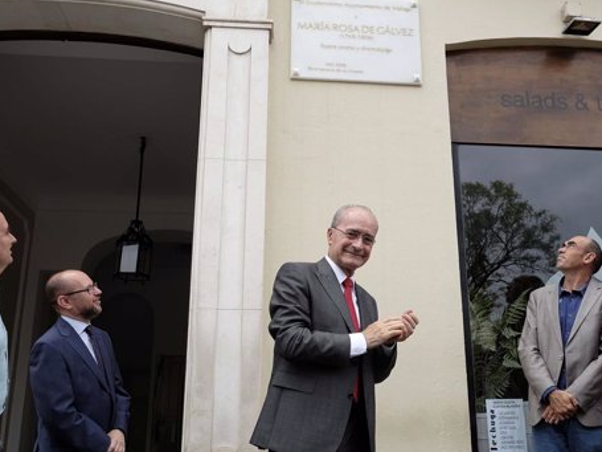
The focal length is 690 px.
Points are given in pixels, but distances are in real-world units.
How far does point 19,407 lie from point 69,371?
20.6 feet

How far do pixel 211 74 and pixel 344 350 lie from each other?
2.81m

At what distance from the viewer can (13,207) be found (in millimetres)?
9509

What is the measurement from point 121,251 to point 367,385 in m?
5.19

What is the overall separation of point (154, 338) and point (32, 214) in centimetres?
332

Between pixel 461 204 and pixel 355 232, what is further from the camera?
pixel 461 204

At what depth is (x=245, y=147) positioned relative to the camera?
16.0ft

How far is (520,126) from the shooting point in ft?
18.0

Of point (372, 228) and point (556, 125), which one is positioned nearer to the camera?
point (372, 228)

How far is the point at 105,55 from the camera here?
6617 millimetres

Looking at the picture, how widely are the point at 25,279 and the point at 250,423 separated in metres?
6.44

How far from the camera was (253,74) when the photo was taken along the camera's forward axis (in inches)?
199

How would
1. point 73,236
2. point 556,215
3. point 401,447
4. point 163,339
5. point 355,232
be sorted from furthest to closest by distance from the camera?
point 163,339 > point 73,236 > point 556,215 > point 401,447 > point 355,232

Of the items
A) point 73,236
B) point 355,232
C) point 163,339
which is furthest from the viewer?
point 163,339

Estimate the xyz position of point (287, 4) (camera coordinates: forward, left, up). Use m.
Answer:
(5.43, 0.10, 1.72)

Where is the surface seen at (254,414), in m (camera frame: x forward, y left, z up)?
(4.34, 0.29, -1.18)

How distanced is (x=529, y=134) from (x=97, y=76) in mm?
4306

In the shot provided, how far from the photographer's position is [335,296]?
319 cm

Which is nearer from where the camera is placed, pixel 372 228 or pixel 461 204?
pixel 372 228

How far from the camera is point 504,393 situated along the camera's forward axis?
16.1ft

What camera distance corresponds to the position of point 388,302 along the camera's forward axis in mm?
4751

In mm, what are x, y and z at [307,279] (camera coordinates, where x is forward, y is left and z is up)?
(3172, -31, -243)

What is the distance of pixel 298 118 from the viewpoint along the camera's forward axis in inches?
201
